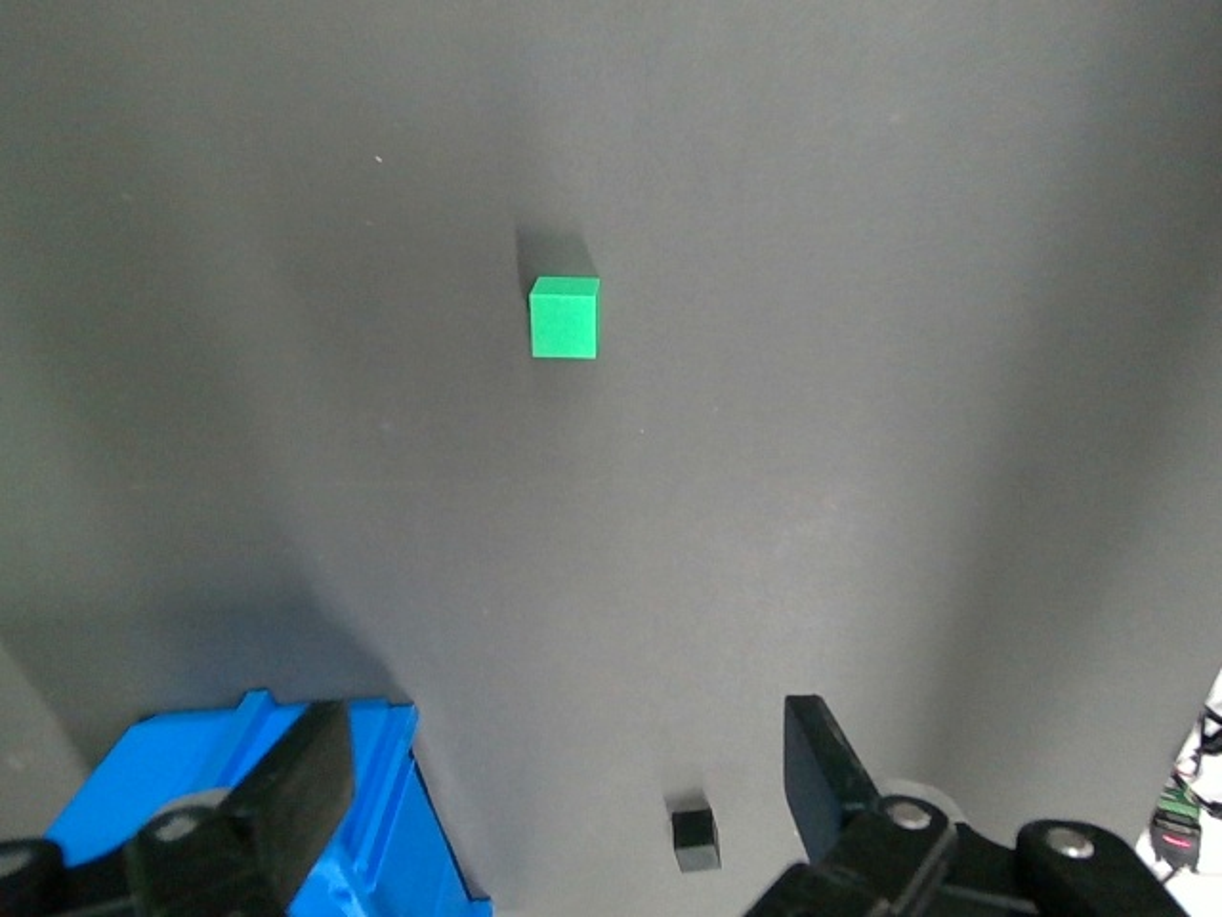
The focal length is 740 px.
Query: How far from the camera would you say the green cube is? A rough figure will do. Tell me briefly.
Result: It's 39 cm away.
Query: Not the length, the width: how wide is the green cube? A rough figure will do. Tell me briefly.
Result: Just about 3 cm.
